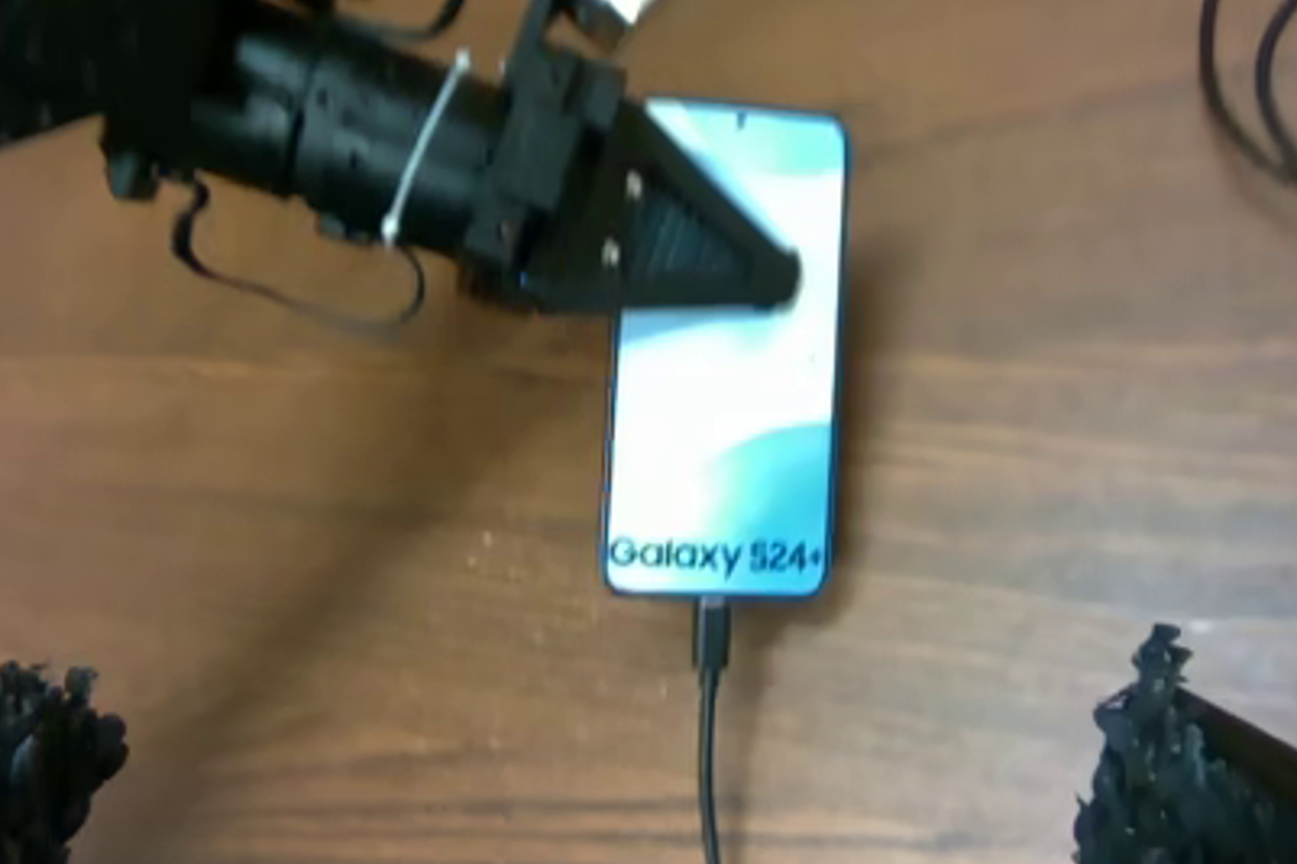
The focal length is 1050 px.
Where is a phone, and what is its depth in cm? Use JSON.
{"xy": [726, 461], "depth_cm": 33.3}
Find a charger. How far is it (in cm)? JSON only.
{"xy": [709, 742], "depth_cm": 35.1}
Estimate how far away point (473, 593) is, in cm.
42.7
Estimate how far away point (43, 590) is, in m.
0.54
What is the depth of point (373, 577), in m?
0.45
